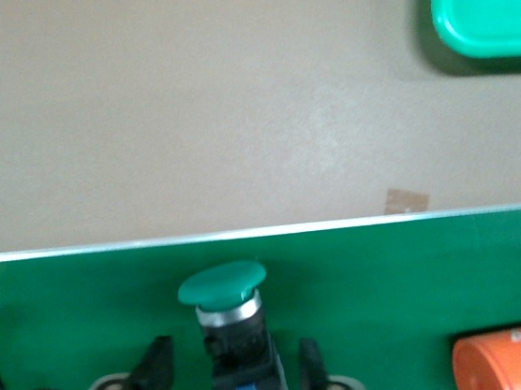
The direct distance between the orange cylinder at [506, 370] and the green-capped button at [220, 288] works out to 4.9 in.
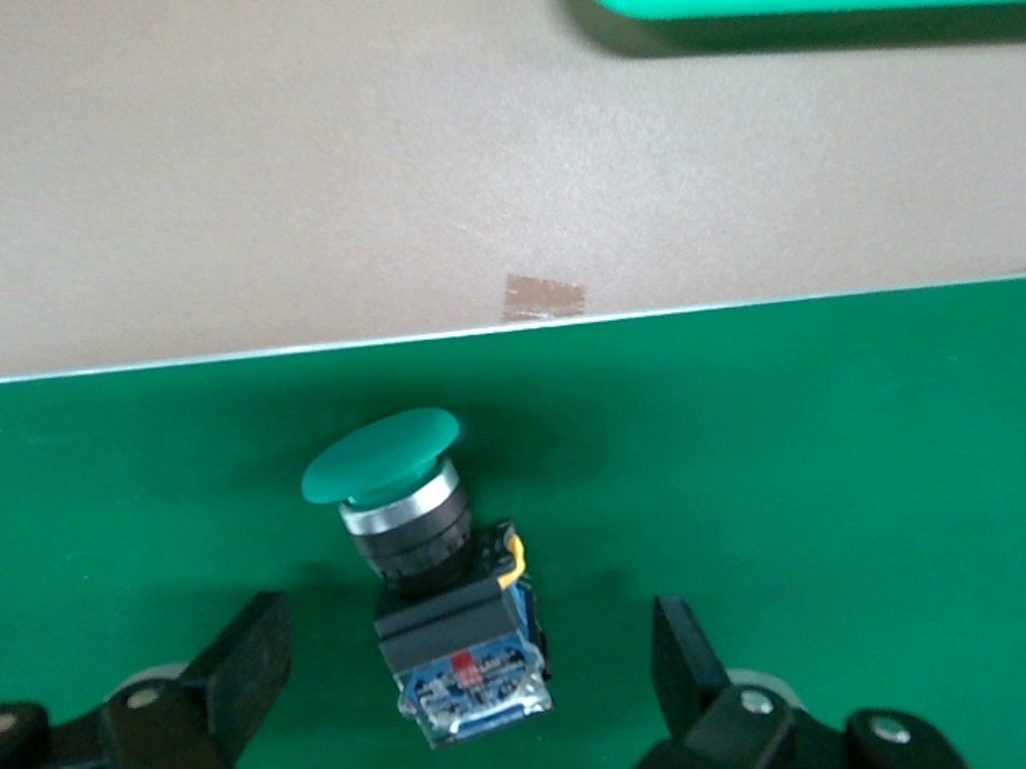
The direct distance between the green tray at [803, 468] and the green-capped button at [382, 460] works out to 4.4 in.
